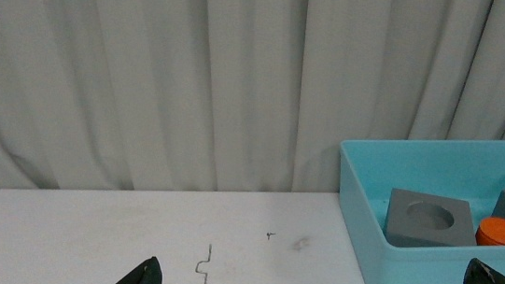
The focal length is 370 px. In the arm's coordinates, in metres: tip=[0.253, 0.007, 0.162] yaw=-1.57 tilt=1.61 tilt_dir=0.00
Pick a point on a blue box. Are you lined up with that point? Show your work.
Blue box: at (409, 280)
Going straight down, the gripper lands: below the picture
Gap right in the picture ≈ 0.135 m
Gap up in the picture ≈ 0.200 m
Picture right, in the arm's axes = (cos(yaw), sin(yaw)) = (cos(-1.57), sin(-1.57)) = (0.001, -1.000)
Picture up, in the arm's axes = (-sin(yaw), cos(yaw)) = (1.000, 0.001)
Move = gap right × picture right + gap up × picture up = 0.135 × (0.001, -1.000) + 0.200 × (1.000, 0.001) = (0.200, -0.135) m
Target = tip + move = (0.253, 0.007) + (0.200, -0.135) = (0.453, -0.128) m
Distance to move = √(0.200² + (-0.135)²) = 0.241 m
Lined up (within 0.02 m)? 0.241 ≥ 0.02, so no
